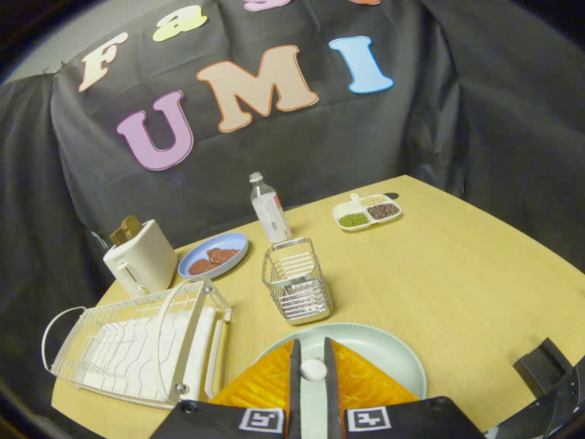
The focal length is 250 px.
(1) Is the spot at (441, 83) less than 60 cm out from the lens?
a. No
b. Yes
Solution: a. No
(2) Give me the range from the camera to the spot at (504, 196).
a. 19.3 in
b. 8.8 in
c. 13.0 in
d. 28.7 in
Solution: d. 28.7 in
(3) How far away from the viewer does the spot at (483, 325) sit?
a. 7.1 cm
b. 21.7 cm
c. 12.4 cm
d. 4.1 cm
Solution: b. 21.7 cm
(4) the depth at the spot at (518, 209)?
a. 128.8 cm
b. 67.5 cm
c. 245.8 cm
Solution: b. 67.5 cm
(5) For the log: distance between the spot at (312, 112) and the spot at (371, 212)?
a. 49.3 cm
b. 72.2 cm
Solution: a. 49.3 cm
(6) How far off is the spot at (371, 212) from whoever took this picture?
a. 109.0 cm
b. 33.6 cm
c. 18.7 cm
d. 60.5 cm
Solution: d. 60.5 cm
